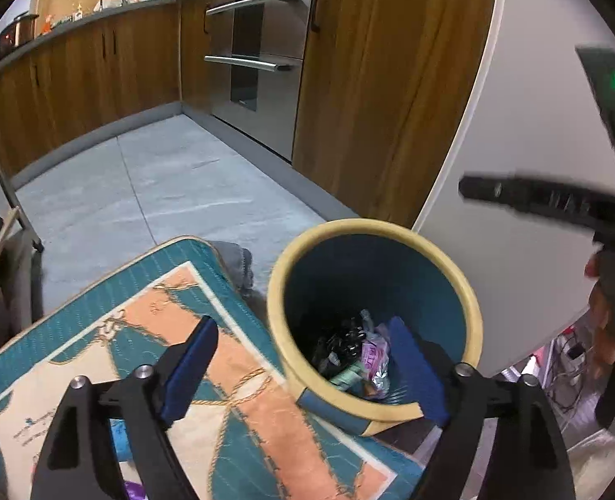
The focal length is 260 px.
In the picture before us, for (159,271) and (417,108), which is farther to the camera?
(417,108)

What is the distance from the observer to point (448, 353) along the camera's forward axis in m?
0.274

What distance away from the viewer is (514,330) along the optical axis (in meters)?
0.294

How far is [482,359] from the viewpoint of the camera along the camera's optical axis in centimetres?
35.9

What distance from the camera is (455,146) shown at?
0.899 feet

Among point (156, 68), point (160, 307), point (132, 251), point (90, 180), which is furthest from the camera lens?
point (156, 68)

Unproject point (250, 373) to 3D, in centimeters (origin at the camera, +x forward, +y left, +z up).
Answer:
(21.9, 5.4, -11.7)

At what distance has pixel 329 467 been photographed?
16.3cm

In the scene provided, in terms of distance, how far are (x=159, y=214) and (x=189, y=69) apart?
0.896m

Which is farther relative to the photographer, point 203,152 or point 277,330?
point 203,152

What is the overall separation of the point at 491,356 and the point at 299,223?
1.930 feet

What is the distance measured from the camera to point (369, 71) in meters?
0.407

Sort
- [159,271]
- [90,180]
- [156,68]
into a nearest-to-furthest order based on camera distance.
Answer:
1. [159,271]
2. [90,180]
3. [156,68]

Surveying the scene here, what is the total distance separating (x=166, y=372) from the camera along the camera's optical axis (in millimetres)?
63

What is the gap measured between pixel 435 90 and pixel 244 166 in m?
0.731

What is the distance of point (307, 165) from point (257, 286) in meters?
0.359

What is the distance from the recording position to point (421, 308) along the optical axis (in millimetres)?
363

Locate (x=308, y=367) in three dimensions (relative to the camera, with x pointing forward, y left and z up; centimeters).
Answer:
(20.2, -0.1, -10.0)

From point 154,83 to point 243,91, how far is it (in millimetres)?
807

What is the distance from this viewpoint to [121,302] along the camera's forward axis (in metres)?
0.240

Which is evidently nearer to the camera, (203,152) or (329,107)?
(329,107)

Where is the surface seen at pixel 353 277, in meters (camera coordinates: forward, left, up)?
(0.409, -0.074, -0.045)

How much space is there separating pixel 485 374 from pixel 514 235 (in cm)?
29.0
